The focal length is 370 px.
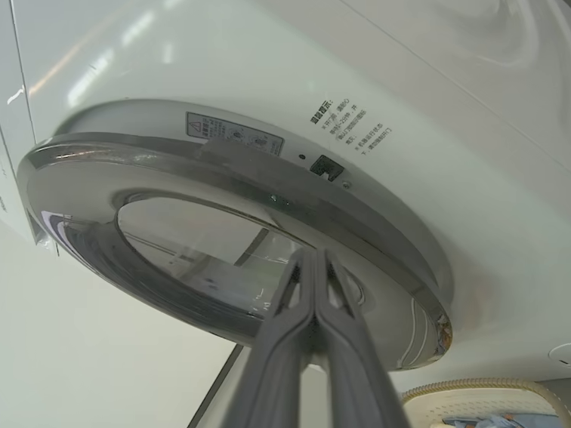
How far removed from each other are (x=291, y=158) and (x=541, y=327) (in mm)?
286

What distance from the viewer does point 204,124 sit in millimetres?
241

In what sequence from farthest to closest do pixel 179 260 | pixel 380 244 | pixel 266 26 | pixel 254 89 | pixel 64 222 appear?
1. pixel 179 260
2. pixel 64 222
3. pixel 380 244
4. pixel 254 89
5. pixel 266 26

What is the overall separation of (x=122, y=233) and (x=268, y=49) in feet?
1.06

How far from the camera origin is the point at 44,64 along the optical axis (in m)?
0.24

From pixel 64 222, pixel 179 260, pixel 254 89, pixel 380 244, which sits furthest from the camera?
pixel 179 260

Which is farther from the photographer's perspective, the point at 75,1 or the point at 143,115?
the point at 143,115

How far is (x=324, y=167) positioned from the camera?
0.792 ft

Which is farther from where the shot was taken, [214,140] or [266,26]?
[214,140]

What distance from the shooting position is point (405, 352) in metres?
0.33

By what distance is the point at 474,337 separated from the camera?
394 mm

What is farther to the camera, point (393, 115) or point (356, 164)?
point (356, 164)

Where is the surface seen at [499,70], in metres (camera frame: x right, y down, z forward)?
(0.159, -0.107, 0.269)

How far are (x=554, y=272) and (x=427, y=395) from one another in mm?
328

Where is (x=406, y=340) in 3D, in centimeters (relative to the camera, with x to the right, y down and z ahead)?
(9.8, 10.3, 30.8)

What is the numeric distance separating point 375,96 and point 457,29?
13.0cm

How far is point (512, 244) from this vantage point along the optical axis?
0.823 ft

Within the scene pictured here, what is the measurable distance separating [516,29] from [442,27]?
0.13 metres

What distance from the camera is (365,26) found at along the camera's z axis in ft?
0.68

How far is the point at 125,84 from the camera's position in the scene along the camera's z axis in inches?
9.25

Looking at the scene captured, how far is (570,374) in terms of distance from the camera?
41.3cm

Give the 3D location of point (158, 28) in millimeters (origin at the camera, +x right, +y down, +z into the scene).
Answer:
(-66, -97, 193)

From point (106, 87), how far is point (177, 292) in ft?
1.16
